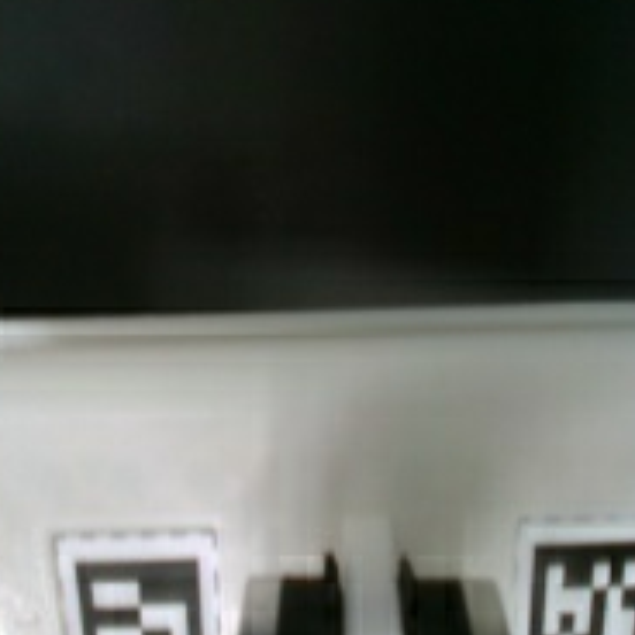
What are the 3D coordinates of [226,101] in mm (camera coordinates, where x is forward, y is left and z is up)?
(150, 25, 33)

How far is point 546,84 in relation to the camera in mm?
136

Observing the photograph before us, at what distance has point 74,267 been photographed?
16.5 centimetres

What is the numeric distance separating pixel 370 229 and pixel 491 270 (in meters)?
0.034

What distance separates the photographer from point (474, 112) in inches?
5.52

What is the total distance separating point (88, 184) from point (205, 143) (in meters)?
0.036

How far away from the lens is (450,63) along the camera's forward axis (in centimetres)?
13.9

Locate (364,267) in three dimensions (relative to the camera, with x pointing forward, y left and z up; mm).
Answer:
(153, -13, 8)

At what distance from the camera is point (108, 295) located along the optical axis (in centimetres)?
16.5

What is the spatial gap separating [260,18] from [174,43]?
0.024 metres

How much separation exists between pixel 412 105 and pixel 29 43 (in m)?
0.105

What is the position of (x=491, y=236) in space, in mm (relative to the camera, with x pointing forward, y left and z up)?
(146, -47, 12)

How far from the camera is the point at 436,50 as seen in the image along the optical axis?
13.9cm

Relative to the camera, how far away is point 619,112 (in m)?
0.135

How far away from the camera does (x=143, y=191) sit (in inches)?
6.21

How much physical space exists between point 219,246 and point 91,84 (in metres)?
0.042

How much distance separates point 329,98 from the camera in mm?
145

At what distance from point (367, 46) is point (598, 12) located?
5.7cm
